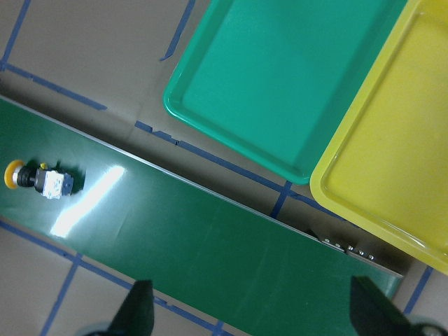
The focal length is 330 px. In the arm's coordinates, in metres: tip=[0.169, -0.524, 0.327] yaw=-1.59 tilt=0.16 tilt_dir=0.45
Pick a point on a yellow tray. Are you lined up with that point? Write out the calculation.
Yellow tray: at (380, 175)
Going straight down, the gripper lands at: (250, 218)
Offset right in the picture: about 0.189 m
Offset up in the picture: about 0.052 m
Picture right, in the arm's axes = (cos(yaw), sin(yaw)) = (cos(-1.59), sin(-1.59)) = (-0.019, -1.000)
Picture up, in the arm's axes = (-sin(yaw), cos(yaw)) = (1.000, -0.019)
Move = offset right * picture right + offset up * picture up = 0.189 * (-0.019, -1.000) + 0.052 * (1.000, -0.019) = (0.048, -0.190) m
Goal = tip + move = (0.169, -0.524) + (0.048, -0.190) = (0.217, -0.714) m
Distance to move = sqrt(0.048^2 + (-0.190)^2) = 0.196 m
Lined up (within 0.02 m)? 0.196 >= 0.02, so no
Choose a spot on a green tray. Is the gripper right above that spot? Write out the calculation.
Green tray: at (268, 77)
Going straight down, the gripper lands at: (250, 218)
Offset right in the picture: about 0.032 m
Offset up in the picture: about 0.199 m
Picture right, in the arm's axes = (cos(yaw), sin(yaw)) = (cos(-1.59), sin(-1.59)) = (-0.019, -1.000)
Picture up, in the arm's axes = (-sin(yaw), cos(yaw)) = (1.000, -0.019)
Move = offset right * picture right + offset up * picture up = 0.032 * (-0.019, -1.000) + 0.199 * (1.000, -0.019) = (0.198, -0.036) m
Goal = tip + move = (0.169, -0.524) + (0.198, -0.036) = (0.367, -0.560) m
Distance to move = sqrt(0.198^2 + (-0.036)^2) = 0.201 m
Lined up (within 0.02 m)? 0.201 >= 0.02, so no
